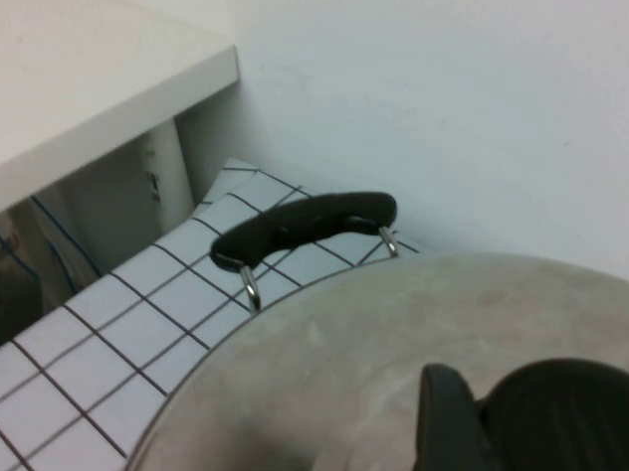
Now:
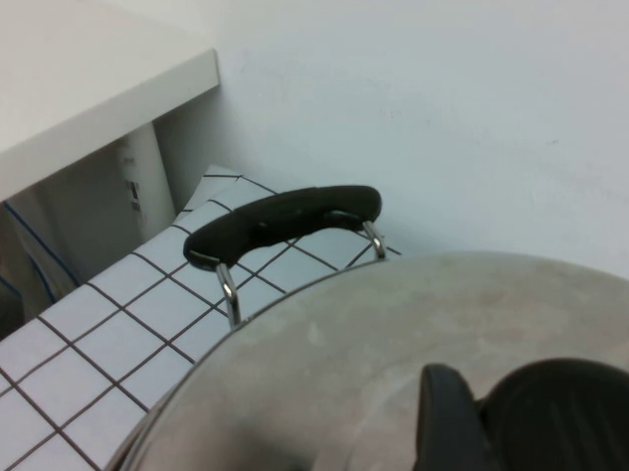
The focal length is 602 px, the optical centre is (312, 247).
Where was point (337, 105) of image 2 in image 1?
[355, 104]
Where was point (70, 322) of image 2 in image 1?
[95, 311]
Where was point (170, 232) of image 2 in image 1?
[190, 224]
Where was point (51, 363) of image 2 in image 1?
[77, 349]
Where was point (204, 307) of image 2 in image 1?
[223, 298]
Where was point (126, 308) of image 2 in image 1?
[149, 298]
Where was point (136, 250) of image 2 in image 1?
[157, 242]
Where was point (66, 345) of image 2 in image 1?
[91, 333]
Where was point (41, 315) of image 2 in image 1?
[66, 303]
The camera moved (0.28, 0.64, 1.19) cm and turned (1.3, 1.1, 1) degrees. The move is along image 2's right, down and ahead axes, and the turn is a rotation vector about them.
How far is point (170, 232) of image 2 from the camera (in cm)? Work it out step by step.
Same point in image 1: (190, 224)
Lens distortion: small
Corrected for the turn = (190, 224) rotated by (-1.3, -1.1, -1) degrees = (178, 240)
Disparity in x = 178 - 170 = 8 px, too small to triangulate
Depth ≈ 44.6 cm
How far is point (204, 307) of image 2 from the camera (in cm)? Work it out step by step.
Same point in image 1: (223, 298)
Lens distortion: small
Corrected for the turn = (223, 298) rotated by (-1.3, -1.1, -1) degrees = (212, 314)
Disparity in x = 212 - 204 = 8 px, too small to triangulate
Depth ≈ 39.2 cm
